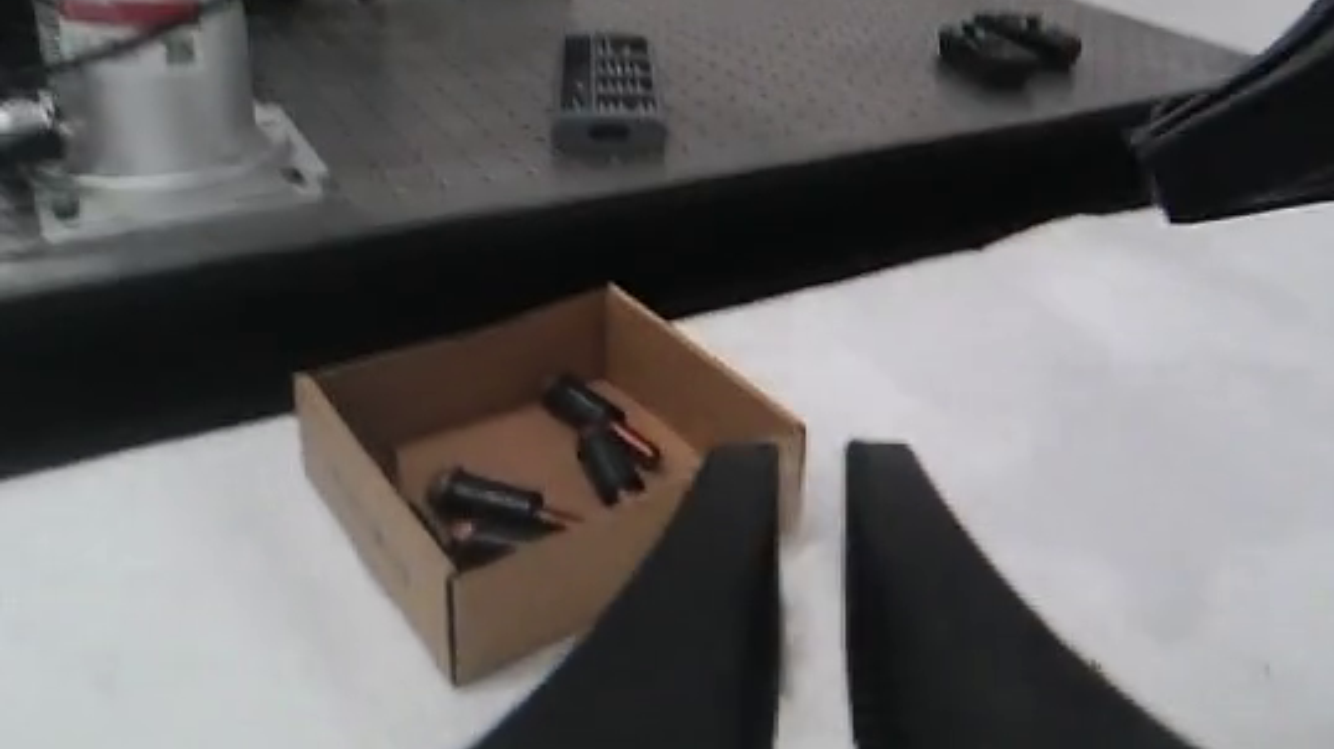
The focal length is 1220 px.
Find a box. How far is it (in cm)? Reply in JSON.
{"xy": [534, 616], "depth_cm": 41.6}
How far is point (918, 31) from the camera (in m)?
1.02
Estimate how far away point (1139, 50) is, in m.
1.01
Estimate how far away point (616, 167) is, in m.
0.70
